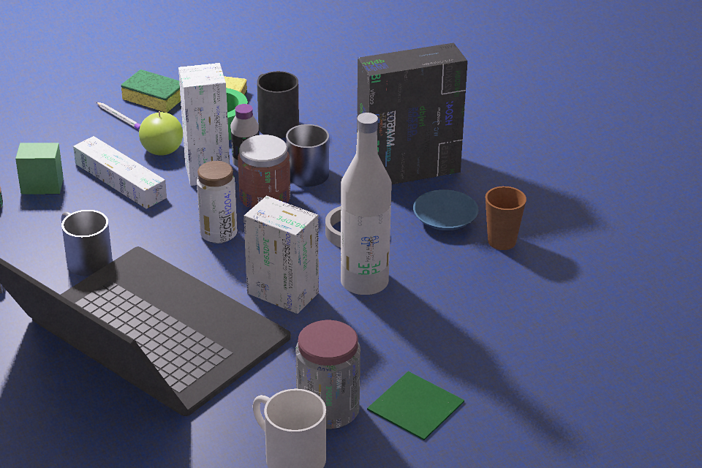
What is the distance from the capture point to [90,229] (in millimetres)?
2380

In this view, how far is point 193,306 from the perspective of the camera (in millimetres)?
2272

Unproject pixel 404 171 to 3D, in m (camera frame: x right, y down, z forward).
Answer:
(0.092, -0.107, 2.549)

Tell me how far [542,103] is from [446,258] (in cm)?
51.6

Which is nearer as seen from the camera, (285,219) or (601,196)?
(285,219)

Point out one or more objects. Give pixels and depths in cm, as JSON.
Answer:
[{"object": "mug", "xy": [308, 154], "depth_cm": 251.2}]

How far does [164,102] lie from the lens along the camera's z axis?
2722 mm

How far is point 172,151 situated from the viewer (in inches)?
102.66

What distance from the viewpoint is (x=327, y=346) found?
2.017m

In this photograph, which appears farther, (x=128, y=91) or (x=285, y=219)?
(x=128, y=91)

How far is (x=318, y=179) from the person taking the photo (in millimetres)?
2548

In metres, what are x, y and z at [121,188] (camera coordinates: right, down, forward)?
(-0.390, -0.078, 2.524)

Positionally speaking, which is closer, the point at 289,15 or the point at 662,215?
the point at 662,215

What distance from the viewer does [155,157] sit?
2618mm

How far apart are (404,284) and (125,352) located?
0.528m

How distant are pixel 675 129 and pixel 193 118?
883 millimetres

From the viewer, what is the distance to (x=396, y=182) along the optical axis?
100.69 inches

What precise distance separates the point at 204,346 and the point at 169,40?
0.943 meters
